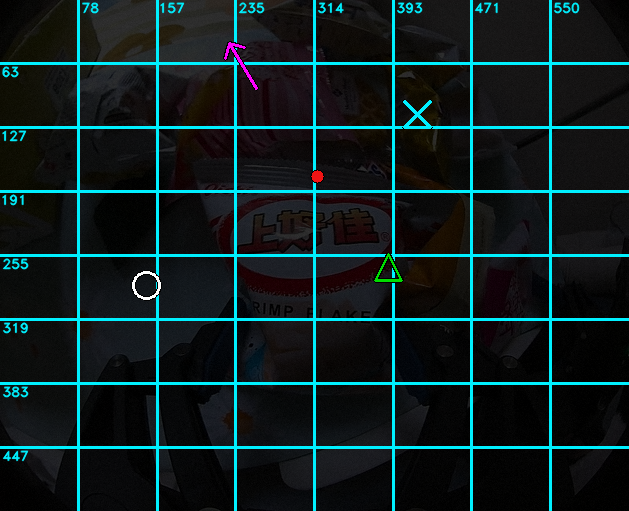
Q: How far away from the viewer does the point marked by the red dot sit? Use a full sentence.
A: The z-distance from the camera to the point marked by the red dot is 94 millimeters.
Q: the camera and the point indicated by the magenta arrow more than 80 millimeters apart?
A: yes
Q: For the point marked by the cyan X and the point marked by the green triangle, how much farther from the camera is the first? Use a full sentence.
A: The range offset of the point marked by the cyan X beyond the point marked by the green triangle is 70 millimeters.
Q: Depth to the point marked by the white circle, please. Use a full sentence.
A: The distance from the camera to the point marked by the white circle is 124 millimeters.
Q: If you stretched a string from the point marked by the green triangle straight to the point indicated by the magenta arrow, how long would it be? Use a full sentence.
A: A straight line from the point marked by the green triangle to the point indicated by the magenta arrow would be 276 millimeters long.
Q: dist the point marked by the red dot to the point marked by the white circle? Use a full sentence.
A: A straight line from the point marked by the red dot to the point marked by the white circle would be 124 millimeters long.
